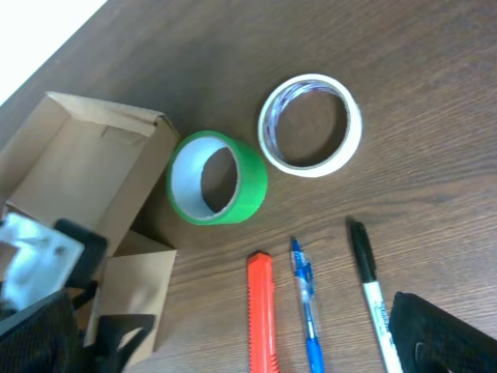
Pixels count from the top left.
Tell me the along-axis distance from the gripper's tips to the pen near column 302, row 269. Report lengths in centimeters.
Answer: Still 17.8 cm.
What's the straight-line gap from fingertip to the tape roll near column 307, row 83? Report lengths in centimeters.
Answer: Looks like 26.0 cm.
Which way must you shift to be aligned with the pen near column 302, row 269: left or right?
Answer: Pretty sure it's right.
